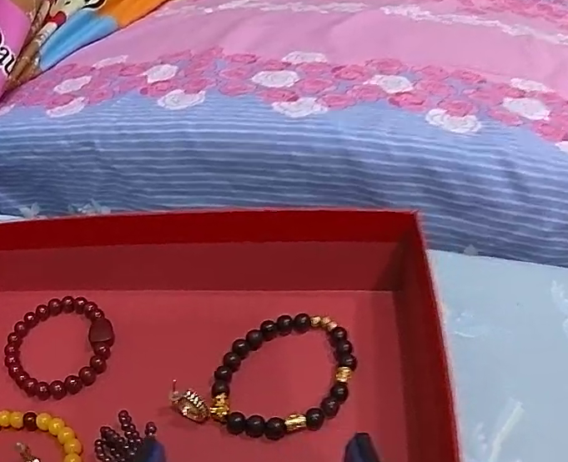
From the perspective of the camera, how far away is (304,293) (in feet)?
0.831

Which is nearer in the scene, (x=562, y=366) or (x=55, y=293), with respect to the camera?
(x=562, y=366)

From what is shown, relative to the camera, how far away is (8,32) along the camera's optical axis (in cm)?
44.2

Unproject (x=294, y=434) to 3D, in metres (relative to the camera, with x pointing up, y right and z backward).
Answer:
(-0.079, 0.004, -0.190)

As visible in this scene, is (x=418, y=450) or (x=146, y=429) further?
(x=146, y=429)

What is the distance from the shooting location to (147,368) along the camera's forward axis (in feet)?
0.729

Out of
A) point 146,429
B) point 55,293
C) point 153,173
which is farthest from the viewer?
point 153,173

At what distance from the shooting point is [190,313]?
0.248 metres

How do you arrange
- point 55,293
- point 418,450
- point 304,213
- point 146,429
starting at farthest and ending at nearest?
point 55,293 → point 304,213 → point 146,429 → point 418,450

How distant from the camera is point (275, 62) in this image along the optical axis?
43.5 cm

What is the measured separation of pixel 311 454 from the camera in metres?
0.182

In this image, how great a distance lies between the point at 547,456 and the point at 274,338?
0.131m

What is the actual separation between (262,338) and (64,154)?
0.798ft

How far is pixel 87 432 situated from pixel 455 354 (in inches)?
6.52

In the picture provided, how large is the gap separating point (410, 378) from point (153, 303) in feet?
0.434

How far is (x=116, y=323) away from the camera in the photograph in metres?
0.245

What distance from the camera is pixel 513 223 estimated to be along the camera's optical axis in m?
0.298

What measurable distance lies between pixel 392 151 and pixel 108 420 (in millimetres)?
223

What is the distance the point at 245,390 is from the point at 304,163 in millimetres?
164

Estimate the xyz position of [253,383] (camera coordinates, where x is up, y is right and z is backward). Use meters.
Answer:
(-0.064, -0.013, -0.212)

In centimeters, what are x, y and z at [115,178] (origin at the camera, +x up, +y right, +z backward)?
(4.1, -12.4, -37.0)

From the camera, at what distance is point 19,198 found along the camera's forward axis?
410mm

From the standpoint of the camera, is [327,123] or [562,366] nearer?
[562,366]
